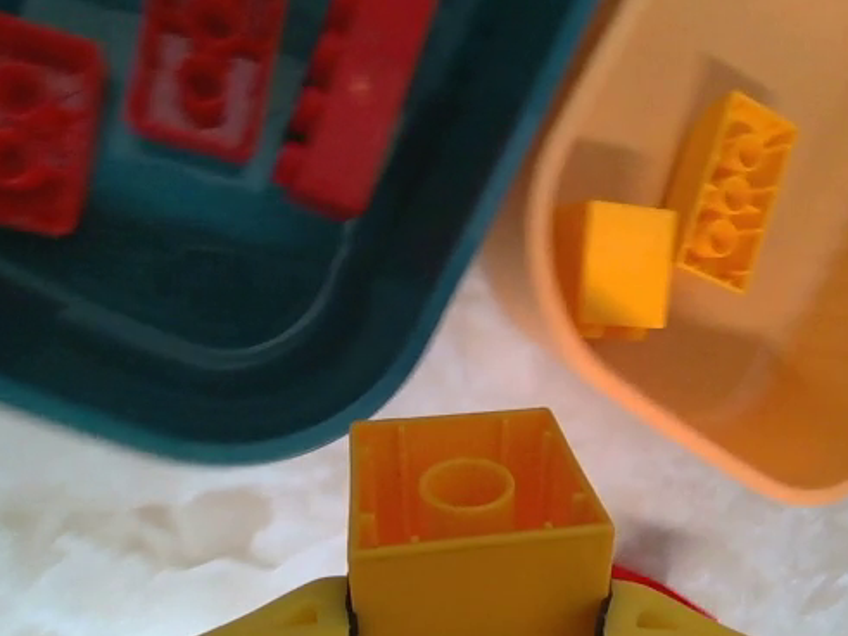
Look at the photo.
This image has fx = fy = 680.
<question>Which way sideways should the orange tub at (x=797, y=382) move so that it sits halfway across the photo horizontally?</question>
<answer>left</answer>
<question>can you tell me if the red lego at (x=18, y=94) is down or up from the yellow brick at (x=612, y=244) in the picture?</question>
<answer>up</answer>
<question>Fingers open to 8 centimetres. Is the orange-yellow studded plastic brick at (x=731, y=166) too wide for them? Write 1 for yes and 0 for no.</question>
<answer>0</answer>
<question>Left or right: which way does the red lego at (x=18, y=94) travel to reach the yellow brick at (x=612, y=244) in this shot?</question>
<answer>right</answer>
<question>Looking at this image, is the orange-yellow studded plastic brick at (x=731, y=166) placed to the right or the left of the red lego at (x=18, y=94)?</question>
<answer>right</answer>
<question>Is the orange tub at (x=797, y=382) located up or down from the red lego at (x=18, y=94), as seen in the picture?</question>
<answer>down</answer>
<question>When the orange tub at (x=797, y=382) is moved to the orange-yellow studded plastic brick at (x=731, y=166), is the motion up or down in the image?</question>
<answer>up</answer>
